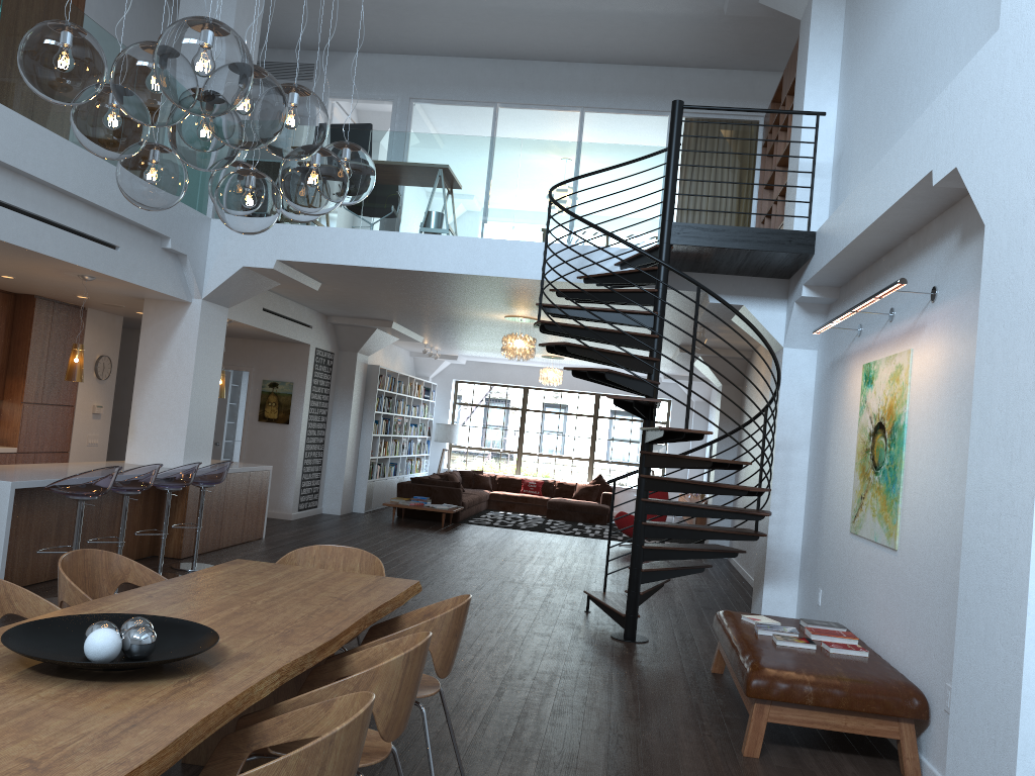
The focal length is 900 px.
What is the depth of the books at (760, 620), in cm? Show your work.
Edges: (741, 619), (778, 621)
Real size ≈ 24.4 cm
Apparent size = √((778 − 741)² + (621 − 619)²) = 37 px
Depth = focal length × real size / apparent size = 900 × 24.4 / 37 = 593.5 cm
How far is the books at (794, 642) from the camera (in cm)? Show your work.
Edges: (772, 638), (816, 645)
Real size ≈ 25.8 cm
Apparent size = √((816 − 772)² + (645 − 638)²) = 45 px
Depth = focal length × real size / apparent size = 900 × 25.8 / 45 = 516.0 cm
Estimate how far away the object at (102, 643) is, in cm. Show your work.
Edges: (83, 645), (121, 645)
Real size ≈ 10.9 cm
Apparent size = 121 − 83 = 38 px
Depth = focal length × real size / apparent size = 900 × 10.9 / 38 = 258.2 cm
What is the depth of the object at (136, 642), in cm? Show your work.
Edges: (139, 625), (139, 659)
Real size ≈ 10.1 cm
Apparent size = 659 − 625 = 34 px
Depth = focal length × real size / apparent size = 900 × 10.1 / 34 = 267.4 cm
